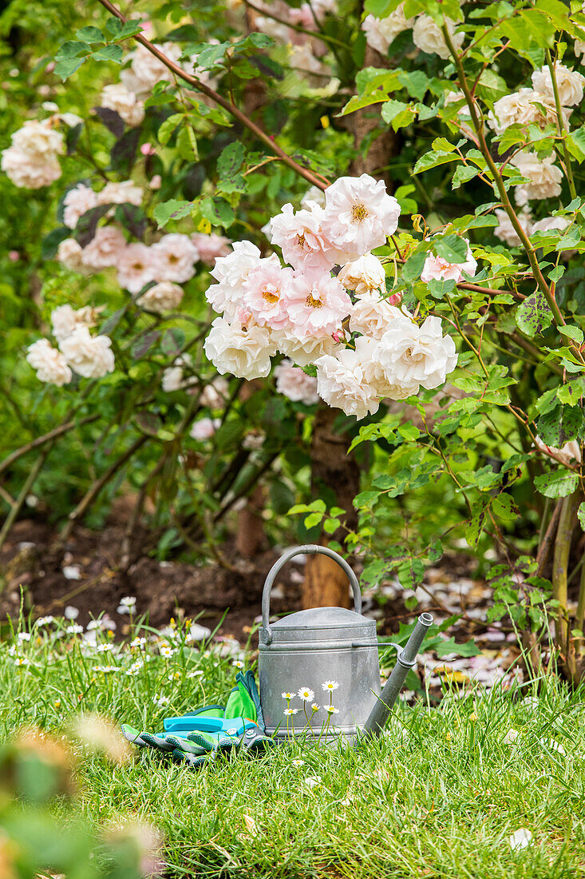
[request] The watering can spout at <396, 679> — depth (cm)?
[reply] ~187.6cm
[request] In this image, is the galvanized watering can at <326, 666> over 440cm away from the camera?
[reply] Nope
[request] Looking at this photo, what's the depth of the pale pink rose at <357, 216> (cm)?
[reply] ~167.4cm
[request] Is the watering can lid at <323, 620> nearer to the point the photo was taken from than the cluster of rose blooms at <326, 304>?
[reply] Nope
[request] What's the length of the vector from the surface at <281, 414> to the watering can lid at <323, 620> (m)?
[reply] ~0.688m
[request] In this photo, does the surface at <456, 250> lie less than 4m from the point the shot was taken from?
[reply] Yep
